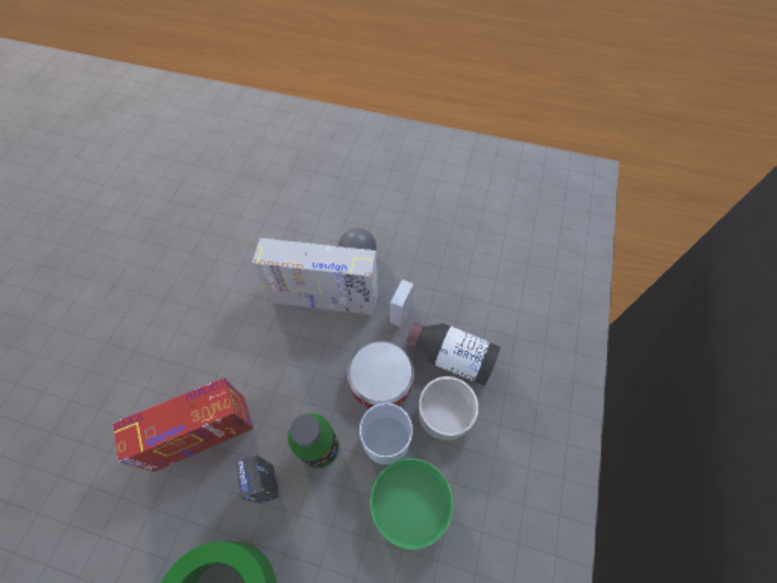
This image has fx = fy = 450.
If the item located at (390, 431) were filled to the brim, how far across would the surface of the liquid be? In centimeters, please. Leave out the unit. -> 6
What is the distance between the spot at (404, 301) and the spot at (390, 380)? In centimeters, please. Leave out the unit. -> 10
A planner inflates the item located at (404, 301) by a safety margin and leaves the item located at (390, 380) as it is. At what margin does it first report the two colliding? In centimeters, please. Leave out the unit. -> 4
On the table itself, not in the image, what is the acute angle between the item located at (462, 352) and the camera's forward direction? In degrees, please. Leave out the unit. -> 65
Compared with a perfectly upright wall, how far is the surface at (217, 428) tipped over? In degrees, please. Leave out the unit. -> 1
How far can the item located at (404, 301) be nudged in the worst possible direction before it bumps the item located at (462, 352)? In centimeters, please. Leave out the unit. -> 2
